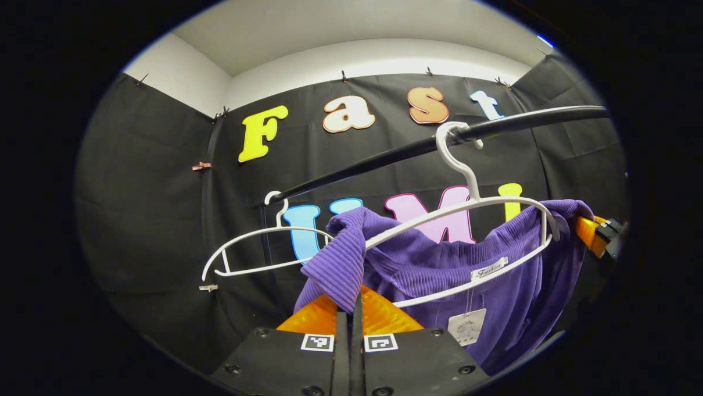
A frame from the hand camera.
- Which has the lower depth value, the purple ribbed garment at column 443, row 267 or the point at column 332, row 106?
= purple ribbed garment at column 443, row 267
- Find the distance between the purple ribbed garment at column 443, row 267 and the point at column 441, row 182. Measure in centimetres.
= 59.5
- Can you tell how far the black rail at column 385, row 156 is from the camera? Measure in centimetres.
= 21.9
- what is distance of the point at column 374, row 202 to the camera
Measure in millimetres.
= 701
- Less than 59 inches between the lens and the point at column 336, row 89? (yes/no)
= yes
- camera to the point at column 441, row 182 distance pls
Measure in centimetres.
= 67.4
